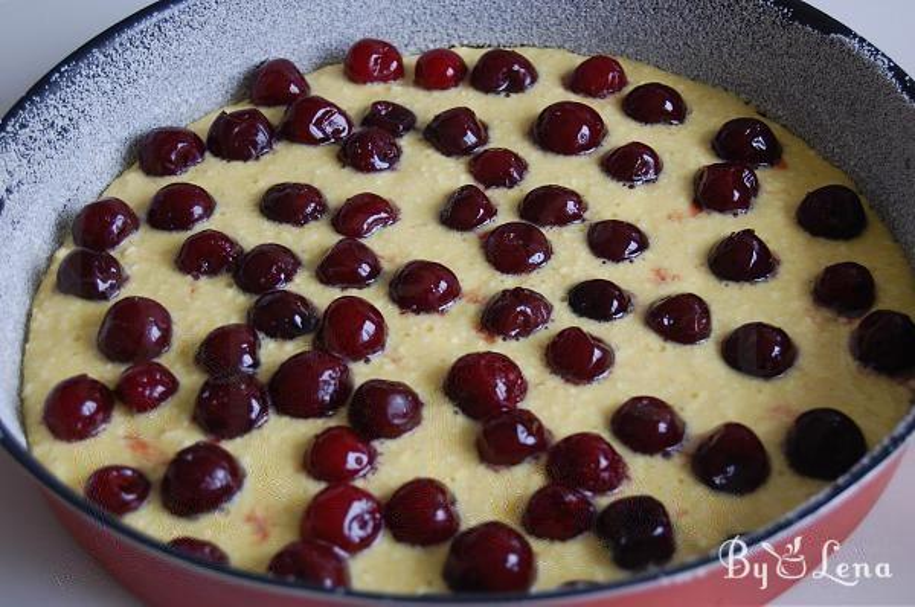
[request] depth from camera for the dark red cherry near x=490, y=560
[mm]
[reply] 450
[request] depth from camera for the surface at x=502, y=424
[mm]
[reply] 482
[request] depth from camera for the surface at x=93, y=304
[mm]
[reply] 536
